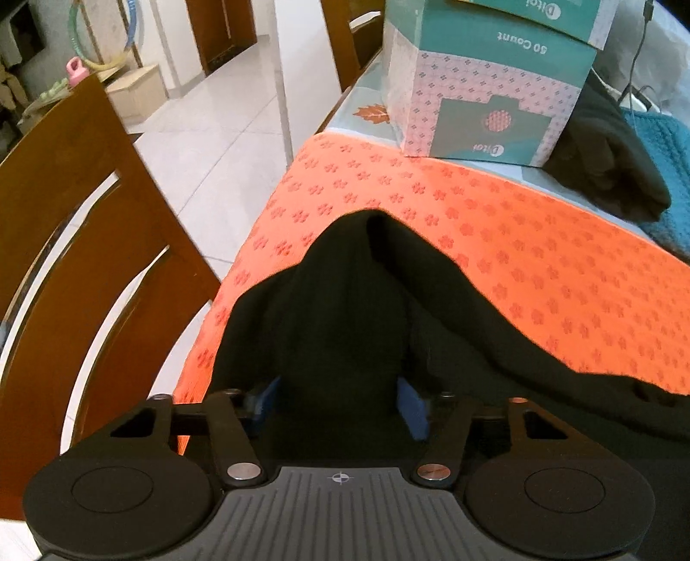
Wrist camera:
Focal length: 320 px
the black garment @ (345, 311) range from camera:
15 centimeters
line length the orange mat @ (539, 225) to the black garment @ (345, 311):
20 centimeters
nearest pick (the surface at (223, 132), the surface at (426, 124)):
the surface at (426, 124)
